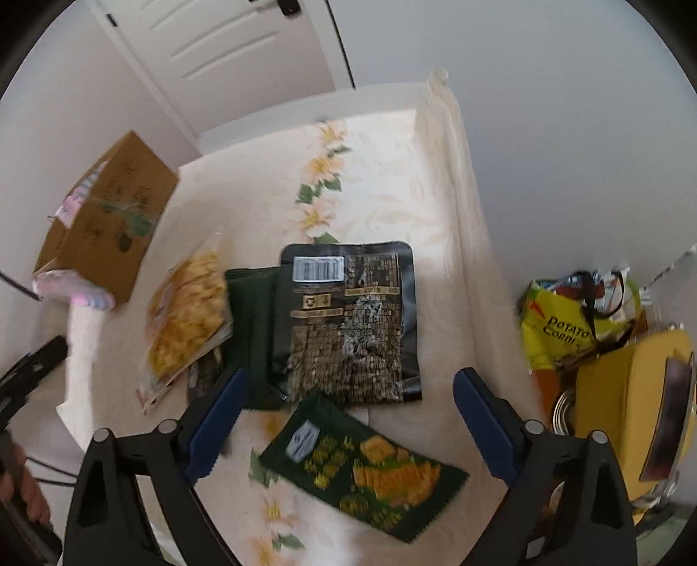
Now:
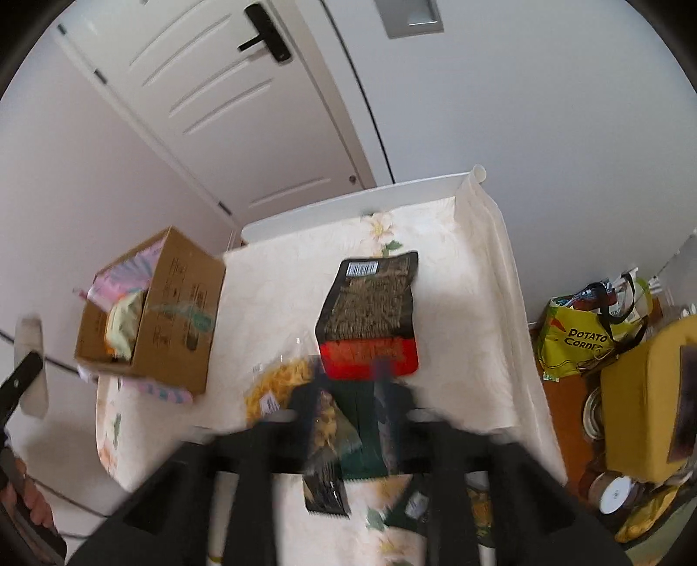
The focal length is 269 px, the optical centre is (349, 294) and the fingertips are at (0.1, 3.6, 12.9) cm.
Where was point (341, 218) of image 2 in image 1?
[293, 126]
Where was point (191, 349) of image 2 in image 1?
[123, 250]
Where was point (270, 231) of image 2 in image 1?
[224, 141]
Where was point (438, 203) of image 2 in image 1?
[397, 113]
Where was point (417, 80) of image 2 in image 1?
out of view
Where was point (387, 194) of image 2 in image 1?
[342, 100]
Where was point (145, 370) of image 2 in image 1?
[70, 260]
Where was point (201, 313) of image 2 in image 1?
[141, 216]
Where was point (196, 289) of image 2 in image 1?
[142, 192]
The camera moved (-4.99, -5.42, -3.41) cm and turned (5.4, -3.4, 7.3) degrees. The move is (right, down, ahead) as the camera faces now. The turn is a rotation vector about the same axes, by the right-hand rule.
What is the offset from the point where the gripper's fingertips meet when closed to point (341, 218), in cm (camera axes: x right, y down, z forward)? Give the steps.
Same point in image 1: (293, 126)
Lens distortion: too large to triangulate
Depth by eye ≈ 26.7 cm
Right of the camera ≈ -0.8 cm
Down from the camera ≈ -7.7 cm
From the fingertips = (right, down, depth) − fingertips = (-0.8, -7.7, 26.7) − (0.1, 3.6, 12.9) = (-0.9, -11.3, 13.8) cm
Between the fingers? no
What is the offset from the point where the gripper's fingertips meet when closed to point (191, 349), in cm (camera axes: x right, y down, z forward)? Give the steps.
Same point in image 1: (123, 250)
Lens distortion: too large to triangulate
Depth by eye ≈ 24.1 cm
Right of the camera ≈ -16.4 cm
Down from the camera ≈ 5.7 cm
From the fingertips = (right, down, depth) − fingertips = (-16.4, 5.7, 24.1) − (0.1, 3.6, 12.9) = (-16.5, 2.1, 11.2) cm
Between the fingers? no
